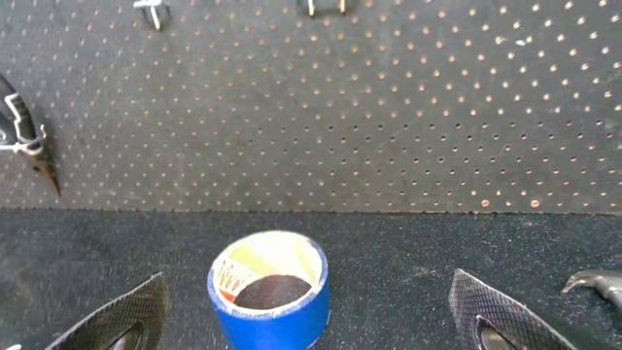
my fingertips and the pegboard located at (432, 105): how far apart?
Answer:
26.6 centimeters
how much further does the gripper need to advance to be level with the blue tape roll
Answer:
6.6 centimeters
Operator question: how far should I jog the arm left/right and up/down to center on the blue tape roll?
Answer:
Left by 1.7 centimeters and down by 11.4 centimeters
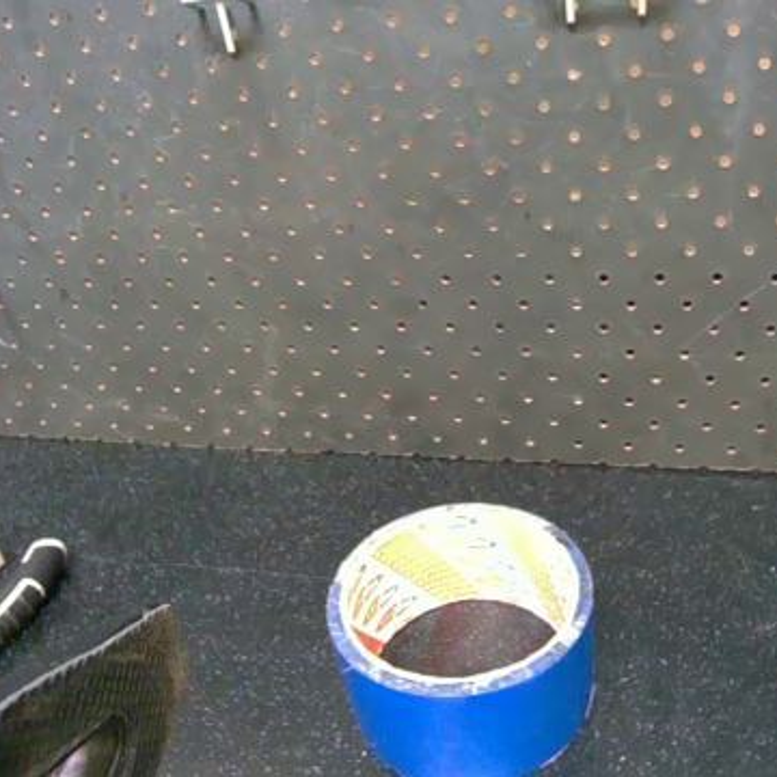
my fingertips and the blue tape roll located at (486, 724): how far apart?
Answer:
13.2 centimeters
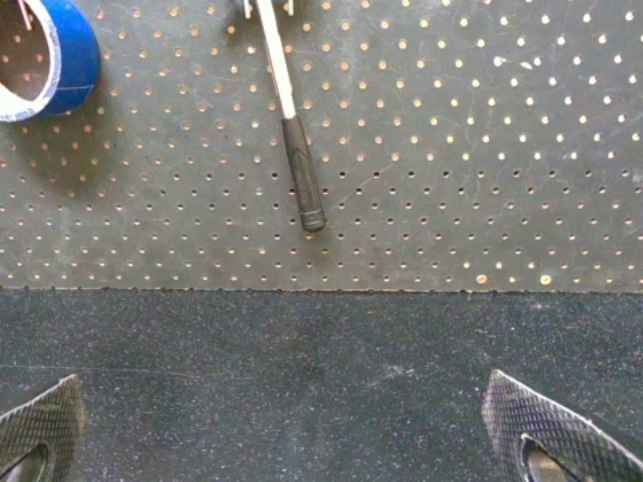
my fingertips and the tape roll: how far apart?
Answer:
27.4 centimeters
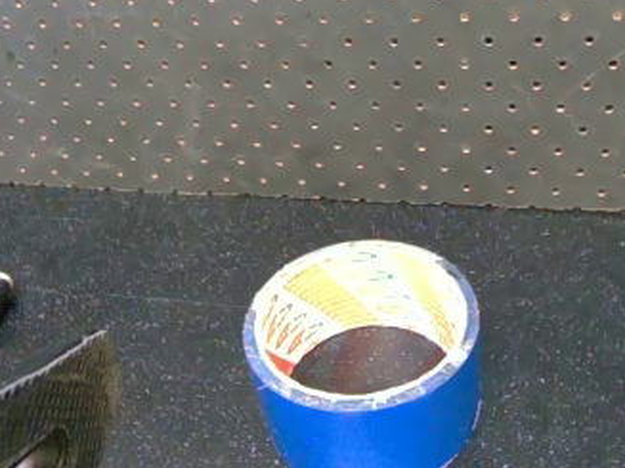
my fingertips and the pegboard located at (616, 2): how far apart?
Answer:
25.9 centimeters
